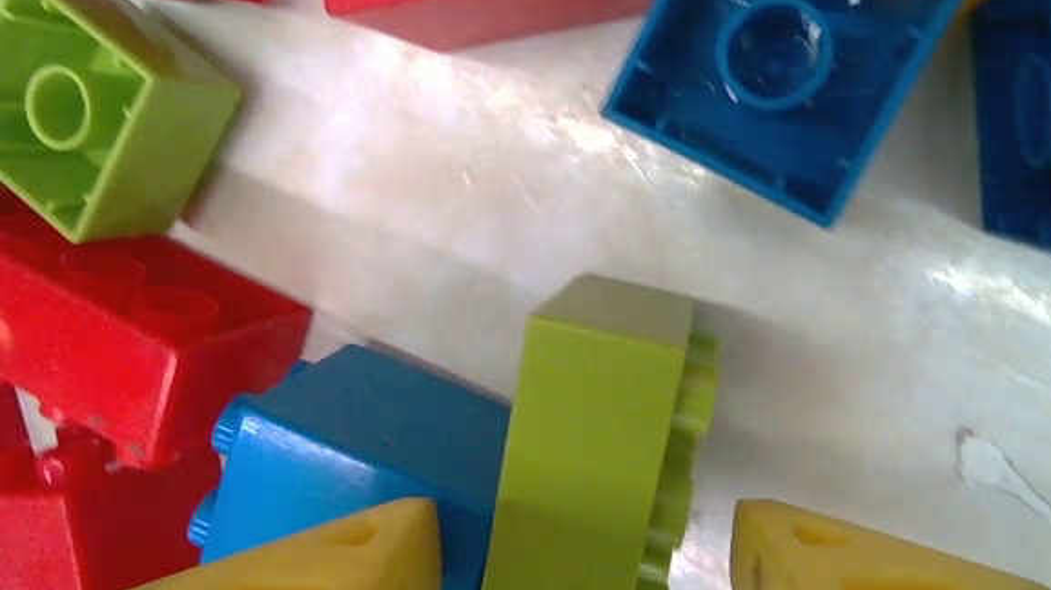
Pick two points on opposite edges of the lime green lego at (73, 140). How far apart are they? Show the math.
Actual span ≈ 3.8 cm
Endpoints: (38, 211), (139, 9)
Span in the image = √((139 − 38)² + (211 − 9)²) = 226 px
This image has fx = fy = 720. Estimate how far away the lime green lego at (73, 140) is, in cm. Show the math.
Depth = focal length × actual span / span in the image = 720 × 3.8 / 226 = 12.1 cm
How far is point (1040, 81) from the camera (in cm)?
7.6
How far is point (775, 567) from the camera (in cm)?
7.6
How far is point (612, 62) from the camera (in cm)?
11.2
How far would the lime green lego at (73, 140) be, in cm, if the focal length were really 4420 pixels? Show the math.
Depth = focal length × actual span / span in the image = 4420 × 3.8 / 226 = 74.3 cm
